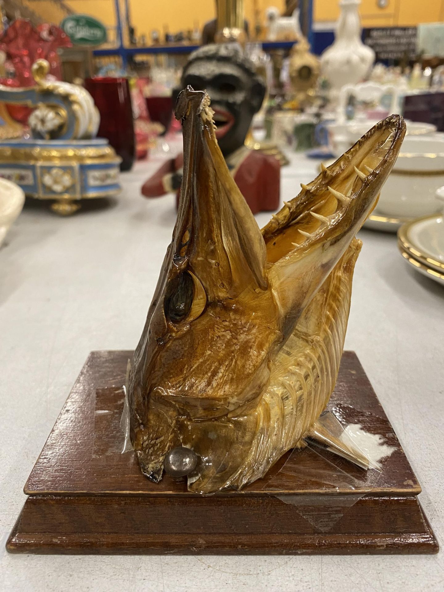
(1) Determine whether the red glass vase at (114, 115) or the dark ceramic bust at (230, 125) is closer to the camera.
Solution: In the depth comparison of the red glass vase at (114, 115) and the dark ceramic bust at (230, 125), the closer one is the dark ceramic bust.
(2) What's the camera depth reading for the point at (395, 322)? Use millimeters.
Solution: The distance between the camera and the point at (395, 322) comes out to 558 mm.
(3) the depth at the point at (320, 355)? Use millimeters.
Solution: From the lens, the point at (320, 355) is about 409 mm away.
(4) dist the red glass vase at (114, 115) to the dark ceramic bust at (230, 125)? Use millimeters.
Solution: Measured point to point, the red glass vase at (114, 115) and the dark ceramic bust at (230, 125) are 254 mm apart.
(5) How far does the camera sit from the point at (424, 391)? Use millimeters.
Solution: The picture puts the point at (424, 391) at a depth of 488 mm.
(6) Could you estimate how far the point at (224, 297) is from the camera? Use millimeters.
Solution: By my estimate, the point at (224, 297) is 389 mm from the camera.
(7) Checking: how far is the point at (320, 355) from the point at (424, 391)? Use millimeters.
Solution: The point at (320, 355) and the point at (424, 391) are 115 mm apart.
